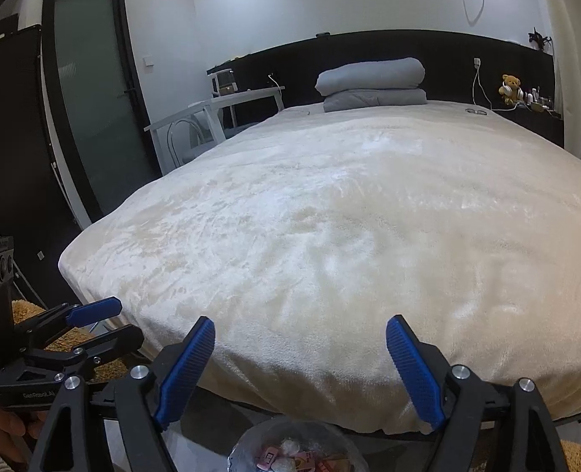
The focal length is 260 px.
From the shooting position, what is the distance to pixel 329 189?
1.192 ft

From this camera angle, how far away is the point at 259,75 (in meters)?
1.897

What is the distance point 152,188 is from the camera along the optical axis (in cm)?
65.8

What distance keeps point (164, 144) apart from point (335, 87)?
1152mm

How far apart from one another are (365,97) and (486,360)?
1.530m

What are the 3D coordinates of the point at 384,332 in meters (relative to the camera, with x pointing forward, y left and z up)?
(0.183, -0.074, -0.075)

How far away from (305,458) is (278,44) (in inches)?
97.56

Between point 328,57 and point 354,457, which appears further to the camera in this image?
point 328,57

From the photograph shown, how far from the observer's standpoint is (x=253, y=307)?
240mm

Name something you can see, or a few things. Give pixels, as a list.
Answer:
- dark frosted door (90, 100)

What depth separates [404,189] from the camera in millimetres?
348

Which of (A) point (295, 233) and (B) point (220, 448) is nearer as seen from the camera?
(A) point (295, 233)

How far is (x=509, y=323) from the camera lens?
0.146 m

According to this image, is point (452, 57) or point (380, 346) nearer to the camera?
point (380, 346)

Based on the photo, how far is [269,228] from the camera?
338 millimetres

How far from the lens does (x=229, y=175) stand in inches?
21.28

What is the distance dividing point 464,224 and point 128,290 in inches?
17.82

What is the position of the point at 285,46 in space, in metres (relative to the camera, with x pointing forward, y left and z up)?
(1.697, 0.054, 1.545)
